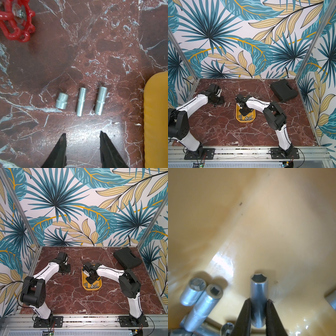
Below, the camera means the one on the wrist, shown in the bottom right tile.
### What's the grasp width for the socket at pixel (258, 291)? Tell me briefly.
The socket at pixel (258, 291): about 0.6 inches.

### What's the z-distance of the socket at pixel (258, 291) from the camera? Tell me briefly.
3.3 inches from the camera.

